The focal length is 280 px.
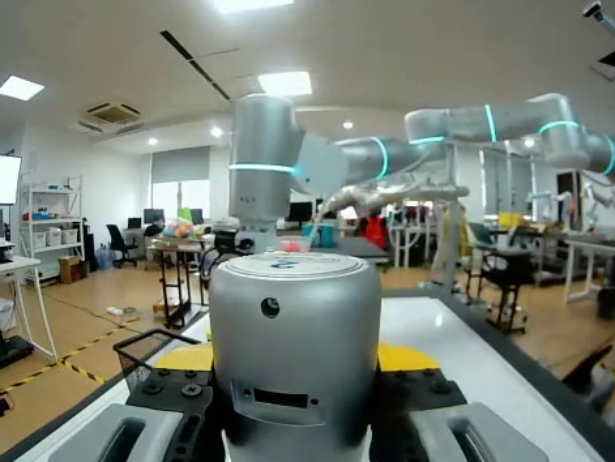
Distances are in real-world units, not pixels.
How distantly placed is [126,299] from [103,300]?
0.298 metres

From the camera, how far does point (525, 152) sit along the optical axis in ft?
12.135

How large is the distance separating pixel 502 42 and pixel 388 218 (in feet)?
10.645

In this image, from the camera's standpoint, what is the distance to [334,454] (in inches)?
2.59

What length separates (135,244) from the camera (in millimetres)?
4738

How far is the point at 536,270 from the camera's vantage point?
2884 mm

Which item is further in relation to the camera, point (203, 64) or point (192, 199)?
point (192, 199)

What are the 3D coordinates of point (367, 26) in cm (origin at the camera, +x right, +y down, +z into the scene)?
(54.1, -179.4, 190.6)

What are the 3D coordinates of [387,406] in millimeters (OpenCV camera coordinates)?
(22, 49, 64)

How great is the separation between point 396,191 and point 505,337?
4.158 feet

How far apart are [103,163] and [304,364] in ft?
19.029

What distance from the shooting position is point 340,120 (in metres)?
4.284

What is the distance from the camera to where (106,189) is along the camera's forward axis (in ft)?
13.984

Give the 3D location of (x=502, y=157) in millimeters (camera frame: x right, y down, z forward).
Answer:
(3481, -1295, 3921)

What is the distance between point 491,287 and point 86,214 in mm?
6470

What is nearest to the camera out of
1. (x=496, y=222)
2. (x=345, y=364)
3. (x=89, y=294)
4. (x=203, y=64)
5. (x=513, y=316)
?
(x=345, y=364)

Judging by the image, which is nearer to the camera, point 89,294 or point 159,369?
point 159,369

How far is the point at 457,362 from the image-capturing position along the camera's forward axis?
37.1cm

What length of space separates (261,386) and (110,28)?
108.02 inches

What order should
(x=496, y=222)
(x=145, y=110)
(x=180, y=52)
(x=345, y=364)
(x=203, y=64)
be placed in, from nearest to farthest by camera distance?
(x=345, y=364)
(x=180, y=52)
(x=203, y=64)
(x=145, y=110)
(x=496, y=222)

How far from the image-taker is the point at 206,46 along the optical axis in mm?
2091

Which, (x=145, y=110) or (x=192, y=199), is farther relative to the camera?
(x=192, y=199)

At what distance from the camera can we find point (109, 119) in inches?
129.52
